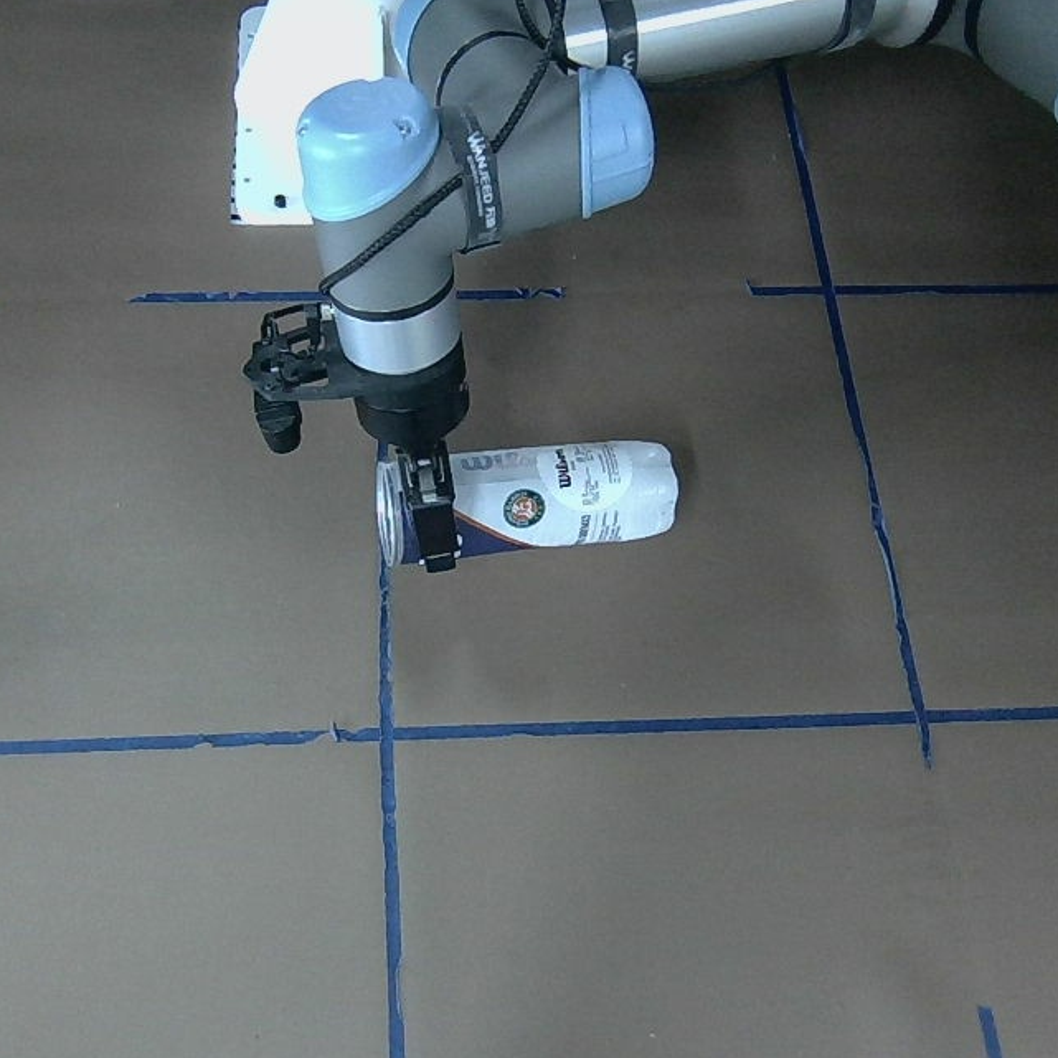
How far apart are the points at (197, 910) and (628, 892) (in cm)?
29.6
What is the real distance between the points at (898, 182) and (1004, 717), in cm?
52.9
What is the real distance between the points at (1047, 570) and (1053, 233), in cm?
35.8
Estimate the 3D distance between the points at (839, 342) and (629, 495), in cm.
31.8
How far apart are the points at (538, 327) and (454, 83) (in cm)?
33.7
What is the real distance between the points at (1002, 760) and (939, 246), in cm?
49.2
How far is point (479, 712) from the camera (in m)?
0.846
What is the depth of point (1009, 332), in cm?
101.1
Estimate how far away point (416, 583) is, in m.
0.881
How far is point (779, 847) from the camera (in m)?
0.812
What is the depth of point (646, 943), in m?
0.781
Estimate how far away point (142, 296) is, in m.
0.980
